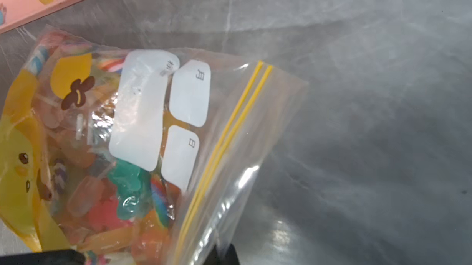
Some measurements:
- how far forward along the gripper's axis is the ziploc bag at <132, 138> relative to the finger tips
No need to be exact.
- 5 centimetres.
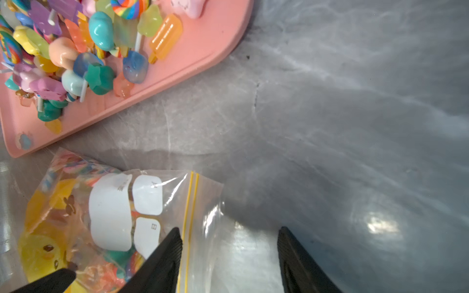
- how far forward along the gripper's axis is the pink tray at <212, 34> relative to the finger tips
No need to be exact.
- 6 centimetres.
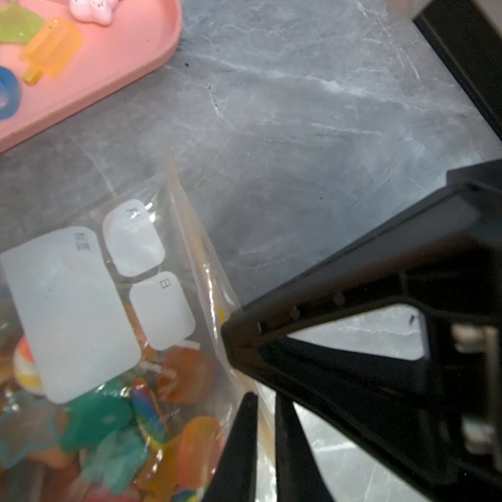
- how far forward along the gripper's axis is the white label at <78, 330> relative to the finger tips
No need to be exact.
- 1 centimetre.
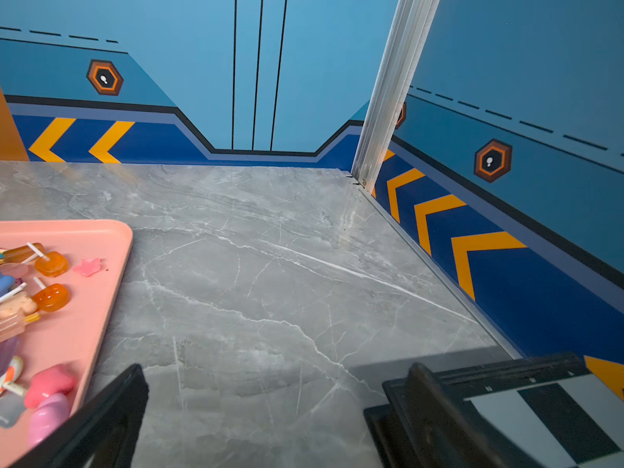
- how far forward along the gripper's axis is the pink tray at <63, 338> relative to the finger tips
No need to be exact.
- 7 centimetres.
